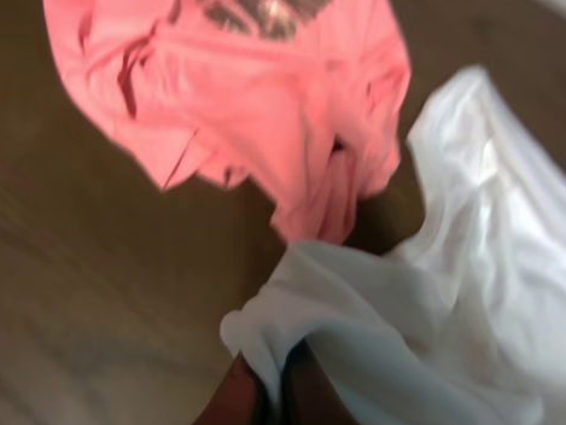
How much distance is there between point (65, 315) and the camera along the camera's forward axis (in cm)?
24.3

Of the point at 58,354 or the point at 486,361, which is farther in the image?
the point at 486,361

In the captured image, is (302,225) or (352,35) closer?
(302,225)

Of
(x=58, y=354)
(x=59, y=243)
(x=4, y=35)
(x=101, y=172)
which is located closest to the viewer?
(x=58, y=354)

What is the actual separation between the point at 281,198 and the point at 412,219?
11.7 centimetres

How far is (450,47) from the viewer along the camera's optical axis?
0.401 m

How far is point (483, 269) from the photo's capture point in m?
0.295

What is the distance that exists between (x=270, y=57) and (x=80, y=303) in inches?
8.59

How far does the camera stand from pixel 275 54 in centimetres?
29.1

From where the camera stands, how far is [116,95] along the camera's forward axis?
26.9 cm

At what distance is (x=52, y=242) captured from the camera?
0.844ft

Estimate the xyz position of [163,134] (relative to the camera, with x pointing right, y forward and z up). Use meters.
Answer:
(-0.087, 0.282, 0.057)

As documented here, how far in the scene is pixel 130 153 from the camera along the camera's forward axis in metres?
0.290

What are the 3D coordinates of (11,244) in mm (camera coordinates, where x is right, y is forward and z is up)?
(-180, 251, -21)

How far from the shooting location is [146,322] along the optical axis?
25.1 centimetres

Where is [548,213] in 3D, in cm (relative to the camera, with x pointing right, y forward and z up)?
(20.2, 30.4, 0.0)

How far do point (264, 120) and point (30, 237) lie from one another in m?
0.180

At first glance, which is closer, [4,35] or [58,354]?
[58,354]

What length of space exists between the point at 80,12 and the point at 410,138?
0.283 meters

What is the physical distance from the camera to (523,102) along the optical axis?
1.289 feet

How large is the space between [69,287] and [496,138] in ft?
1.116

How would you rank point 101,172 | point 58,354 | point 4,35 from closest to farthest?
1. point 58,354
2. point 101,172
3. point 4,35
